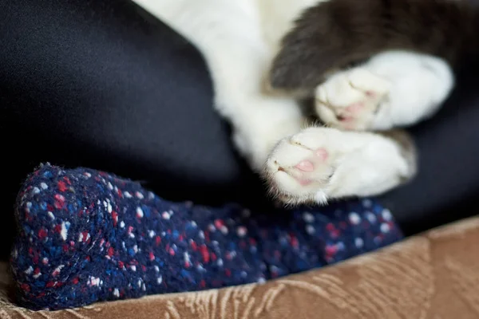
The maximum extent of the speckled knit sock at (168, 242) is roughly twenty-three centimetres.
